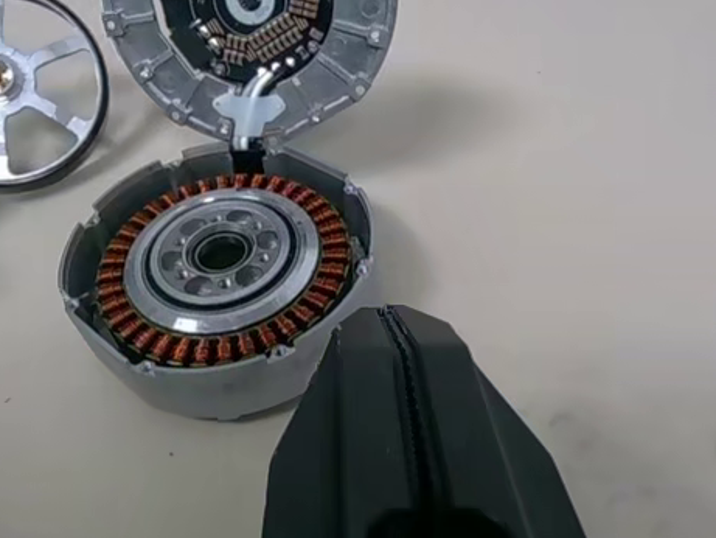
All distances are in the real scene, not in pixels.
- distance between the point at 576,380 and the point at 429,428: 118 mm
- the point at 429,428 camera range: 69 mm
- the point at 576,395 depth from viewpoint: 171 mm
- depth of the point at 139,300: 170 mm
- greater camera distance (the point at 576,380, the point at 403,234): the point at 403,234
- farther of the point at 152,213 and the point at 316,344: the point at 152,213
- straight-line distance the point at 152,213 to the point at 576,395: 138 mm
